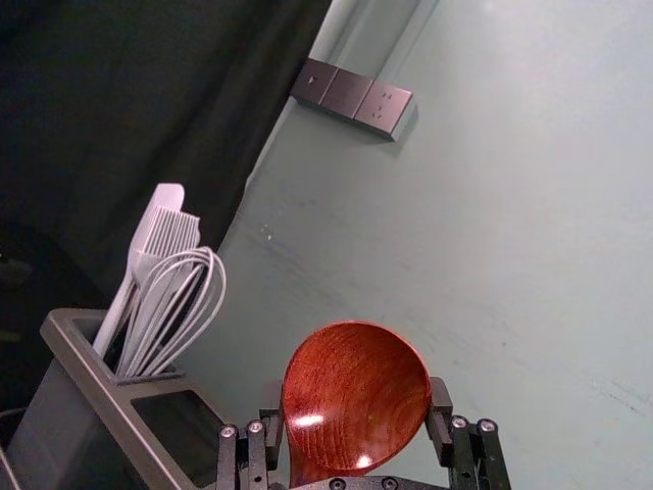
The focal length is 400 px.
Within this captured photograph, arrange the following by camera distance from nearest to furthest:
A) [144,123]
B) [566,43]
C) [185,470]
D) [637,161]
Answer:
[185,470]
[637,161]
[566,43]
[144,123]

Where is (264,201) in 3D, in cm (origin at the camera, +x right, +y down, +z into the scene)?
(-13.4, -9.8, 88.6)

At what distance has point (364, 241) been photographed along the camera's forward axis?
766 millimetres

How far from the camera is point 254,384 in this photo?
0.83 metres

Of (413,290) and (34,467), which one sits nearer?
(34,467)

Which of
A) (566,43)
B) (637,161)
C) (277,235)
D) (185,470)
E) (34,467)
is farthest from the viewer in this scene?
(277,235)

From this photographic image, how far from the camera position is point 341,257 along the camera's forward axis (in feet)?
2.57

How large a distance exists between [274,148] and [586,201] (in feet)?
1.98

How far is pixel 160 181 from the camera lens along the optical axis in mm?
818

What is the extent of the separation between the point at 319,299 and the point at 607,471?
0.51m

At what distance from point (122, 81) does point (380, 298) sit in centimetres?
59.9

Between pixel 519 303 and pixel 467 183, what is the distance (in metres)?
0.22

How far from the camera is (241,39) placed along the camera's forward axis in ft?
2.57

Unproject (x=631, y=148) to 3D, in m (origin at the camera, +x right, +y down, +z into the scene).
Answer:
(0.456, -0.146, 0.595)

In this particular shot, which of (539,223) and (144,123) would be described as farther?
(144,123)

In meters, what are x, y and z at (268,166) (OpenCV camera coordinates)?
(-0.127, -0.176, 0.896)

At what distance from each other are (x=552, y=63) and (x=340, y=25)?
0.42 meters

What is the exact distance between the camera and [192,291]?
26.0 cm

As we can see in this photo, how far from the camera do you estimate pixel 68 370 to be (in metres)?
0.22

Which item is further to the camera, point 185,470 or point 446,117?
point 446,117

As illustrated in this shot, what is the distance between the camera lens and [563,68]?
65.0 centimetres

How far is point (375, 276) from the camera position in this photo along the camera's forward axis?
29.35 inches

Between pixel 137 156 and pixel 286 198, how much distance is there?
11.88 inches
